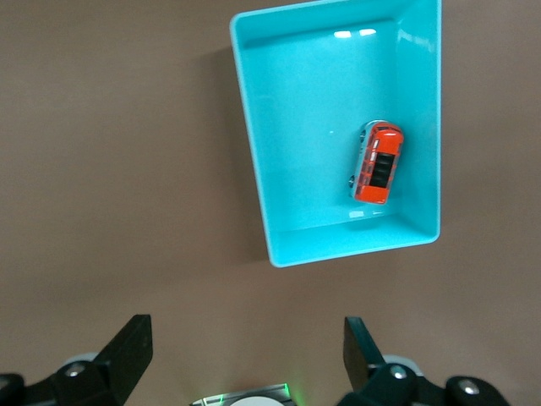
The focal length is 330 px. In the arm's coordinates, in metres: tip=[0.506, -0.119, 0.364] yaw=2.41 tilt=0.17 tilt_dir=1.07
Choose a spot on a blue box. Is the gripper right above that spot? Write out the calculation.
Blue box: at (325, 67)
Going straight down, the gripper lands at: (254, 177)
Offset right in the picture ≈ 0.107 m
Offset up in the picture ≈ 0.162 m
Picture right, in the arm's axes = (cos(yaw), sin(yaw)) = (cos(2.41), sin(2.41)) = (-0.744, 0.668)
Picture up, in the arm's axes = (-sin(yaw), cos(yaw)) = (-0.668, -0.744)
Move = offset right * picture right + offset up * picture up = 0.107 * (-0.744, 0.668) + 0.162 * (-0.668, -0.744) = (-0.188, -0.049) m
Goal = tip + move = (0.506, -0.119) + (-0.188, -0.049) = (0.318, -0.168) m
Distance to move = sqrt((-0.188)^2 + (-0.049)^2) = 0.194 m
Lined up (within 0.02 m)? 0.194 >= 0.02, so no
